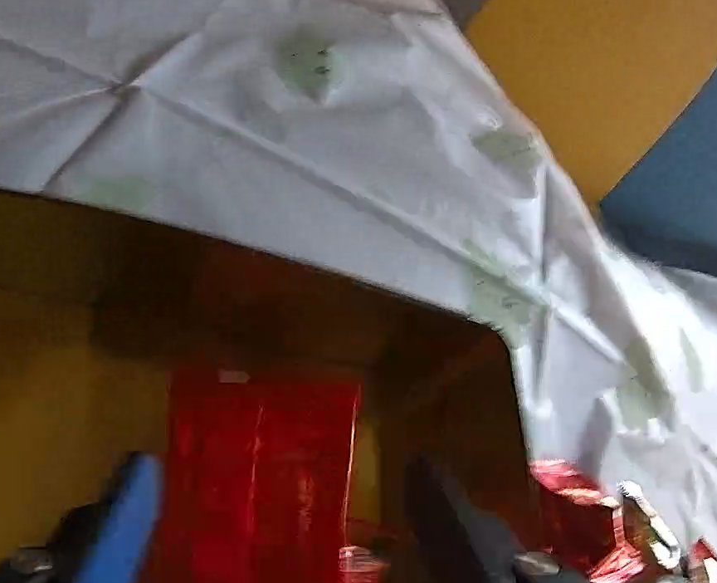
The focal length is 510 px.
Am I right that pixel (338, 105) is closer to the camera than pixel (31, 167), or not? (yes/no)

No

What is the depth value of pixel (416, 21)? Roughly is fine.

366 mm

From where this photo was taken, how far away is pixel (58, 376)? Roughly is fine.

145 mm

